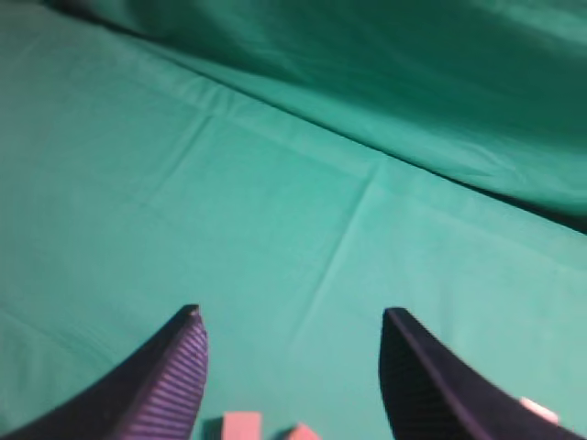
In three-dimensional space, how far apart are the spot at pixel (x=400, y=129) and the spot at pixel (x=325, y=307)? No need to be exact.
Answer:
244 mm
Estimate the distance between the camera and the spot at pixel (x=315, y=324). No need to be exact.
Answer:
459 mm
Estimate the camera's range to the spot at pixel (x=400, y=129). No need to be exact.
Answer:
566 mm
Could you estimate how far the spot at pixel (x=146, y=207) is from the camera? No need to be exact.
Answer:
535 mm
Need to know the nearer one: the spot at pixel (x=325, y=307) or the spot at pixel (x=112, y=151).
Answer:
The spot at pixel (x=325, y=307)
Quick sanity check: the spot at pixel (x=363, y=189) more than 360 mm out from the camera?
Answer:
Yep
